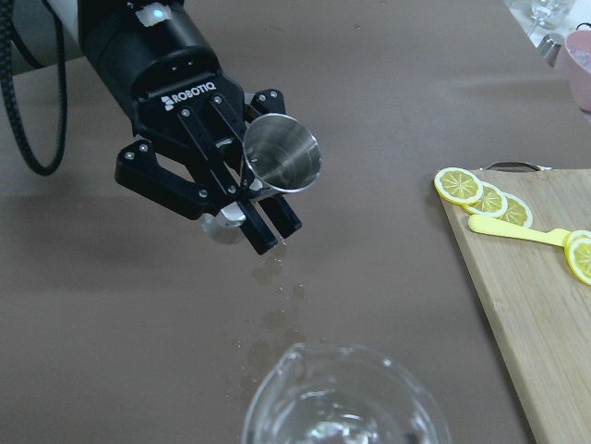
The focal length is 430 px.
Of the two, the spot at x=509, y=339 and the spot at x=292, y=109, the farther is the spot at x=292, y=109.
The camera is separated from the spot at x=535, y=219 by 515 millimeters.
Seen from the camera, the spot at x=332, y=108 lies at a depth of 607 millimeters.
